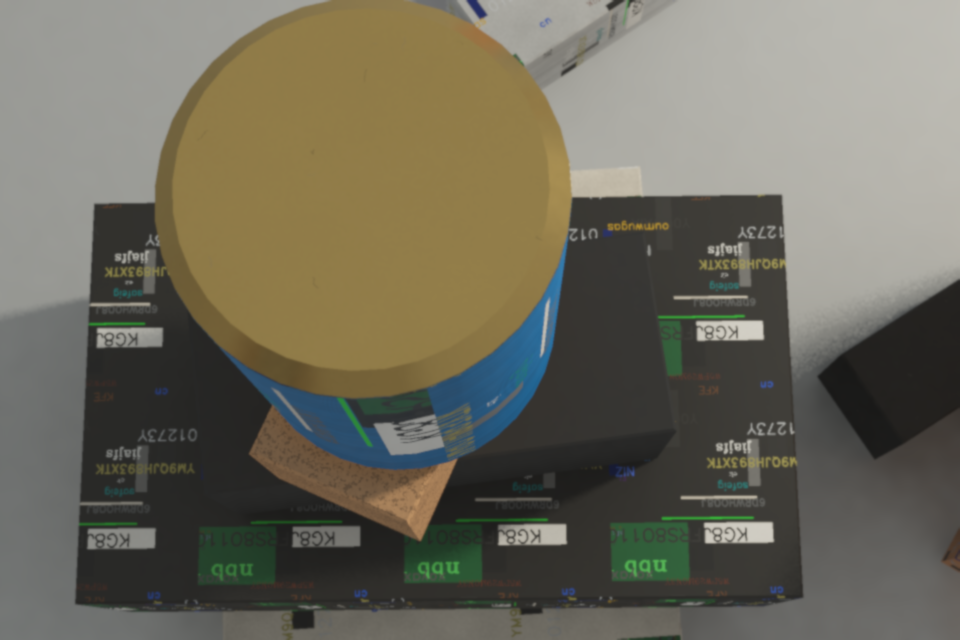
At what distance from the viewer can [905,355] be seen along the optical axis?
1.795ft

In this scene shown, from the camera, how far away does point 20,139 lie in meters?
0.617

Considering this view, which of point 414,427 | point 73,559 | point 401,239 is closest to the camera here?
point 401,239

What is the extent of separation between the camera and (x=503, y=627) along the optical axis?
21.52 inches

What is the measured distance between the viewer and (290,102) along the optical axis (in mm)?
273

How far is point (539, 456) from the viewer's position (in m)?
0.437

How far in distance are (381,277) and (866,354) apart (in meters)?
0.321

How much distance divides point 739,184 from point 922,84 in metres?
0.085

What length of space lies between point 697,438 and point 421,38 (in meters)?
0.238

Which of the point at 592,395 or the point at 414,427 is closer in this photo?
the point at 414,427

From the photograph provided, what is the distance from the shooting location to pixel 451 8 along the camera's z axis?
59.8cm

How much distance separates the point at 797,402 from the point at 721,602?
0.368ft

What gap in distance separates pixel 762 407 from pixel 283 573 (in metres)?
0.157

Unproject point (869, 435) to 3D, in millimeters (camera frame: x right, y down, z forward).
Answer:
(144, 43, 571)

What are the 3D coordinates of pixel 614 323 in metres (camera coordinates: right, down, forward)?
(0.037, 0.001, 0.429)

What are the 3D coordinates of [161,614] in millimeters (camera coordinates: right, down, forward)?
(-119, 110, 576)

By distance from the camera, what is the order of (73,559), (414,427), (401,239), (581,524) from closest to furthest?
1. (401,239)
2. (414,427)
3. (581,524)
4. (73,559)

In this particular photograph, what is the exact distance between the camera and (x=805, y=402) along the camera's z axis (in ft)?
1.932

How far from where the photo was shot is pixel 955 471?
582 mm

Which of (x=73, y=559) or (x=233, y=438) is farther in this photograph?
(x=73, y=559)

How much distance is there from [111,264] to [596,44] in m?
0.219

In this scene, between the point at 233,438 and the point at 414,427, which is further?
the point at 233,438

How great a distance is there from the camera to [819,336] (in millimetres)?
594
